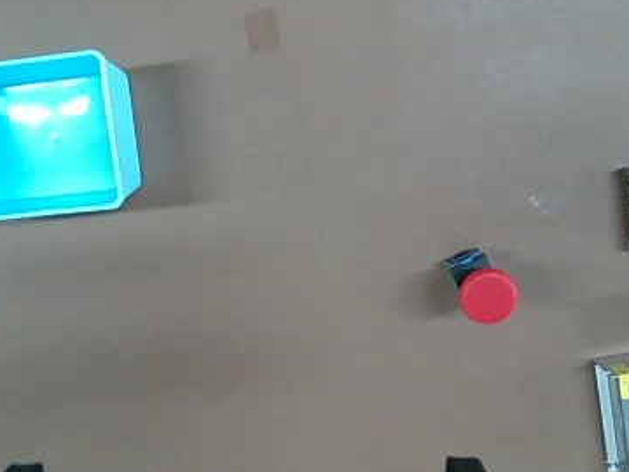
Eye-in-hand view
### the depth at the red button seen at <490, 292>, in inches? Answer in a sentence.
The camera is separated from the red button seen at <490, 292> by 17.9 inches.

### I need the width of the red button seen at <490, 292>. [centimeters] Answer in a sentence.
The real-world width of the red button seen at <490, 292> is close to 3.9 centimeters.

